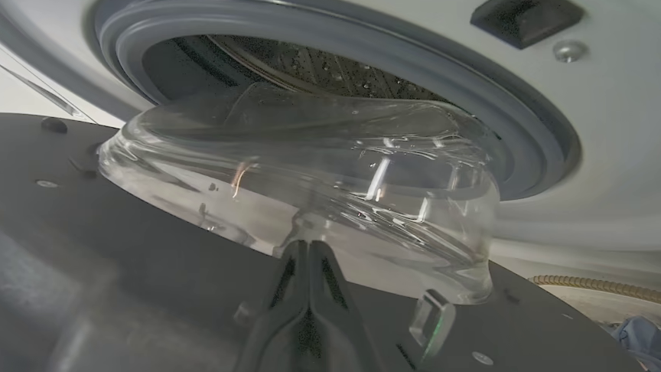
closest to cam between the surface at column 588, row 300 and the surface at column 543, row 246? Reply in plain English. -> Between the surface at column 543, row 246 and the surface at column 588, row 300, the nearer to the camera turns out to be the surface at column 543, row 246.
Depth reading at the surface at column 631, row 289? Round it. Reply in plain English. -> The distance between the lens and the surface at column 631, row 289 is 0.37m.
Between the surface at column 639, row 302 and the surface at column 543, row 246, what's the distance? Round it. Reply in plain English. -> Between the surface at column 639, row 302 and the surface at column 543, row 246, the distance is 0.13m.
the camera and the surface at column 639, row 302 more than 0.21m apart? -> Yes
